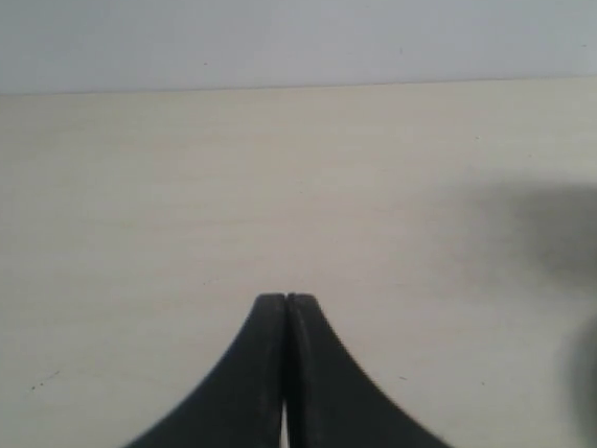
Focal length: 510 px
- depth of point column 184, row 52: 61.7 cm
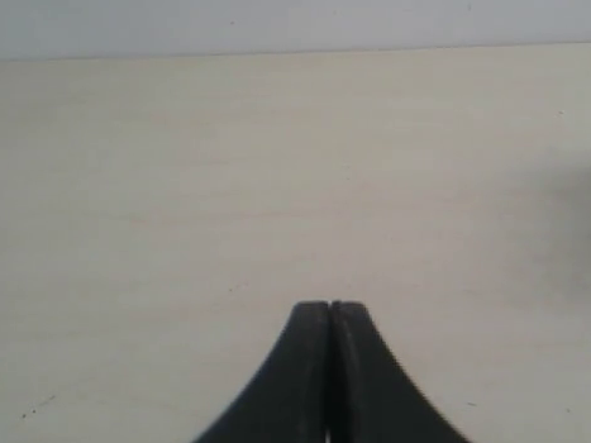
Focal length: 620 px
- depth of point column 123, row 311: 37.1 cm
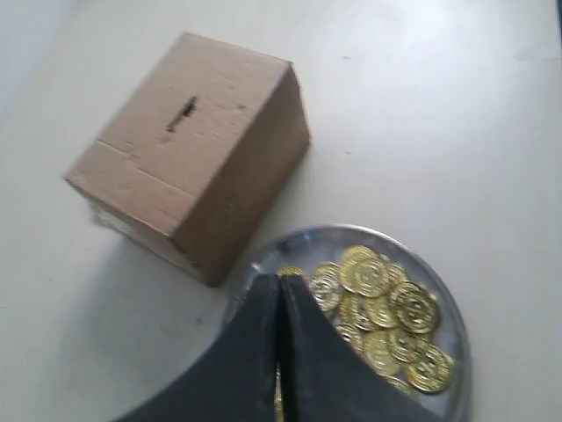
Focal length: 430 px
- depth of point column 446, row 18: 52.0 cm
